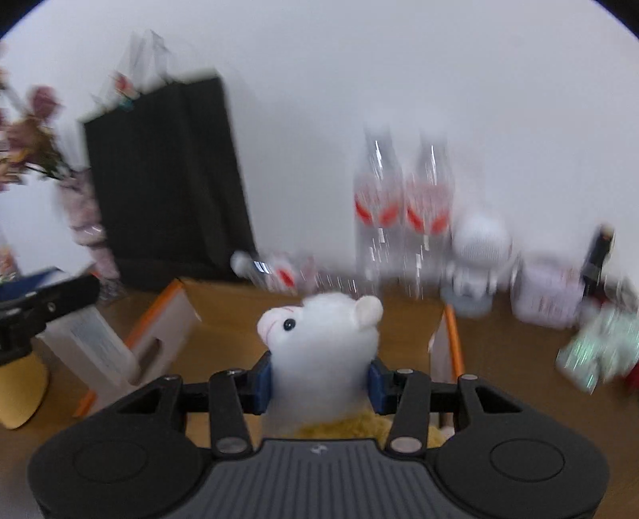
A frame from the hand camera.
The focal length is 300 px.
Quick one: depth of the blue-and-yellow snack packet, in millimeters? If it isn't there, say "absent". absent
Check whether the camera can see a white plush mouse. yes
Work out how far the open cardboard box near (239, 303) is from the camera's viewpoint. Give it in millimeters. If it isn't there, say "absent". 344
From the camera, how far is the surface at (300, 243), in millimeters? 467
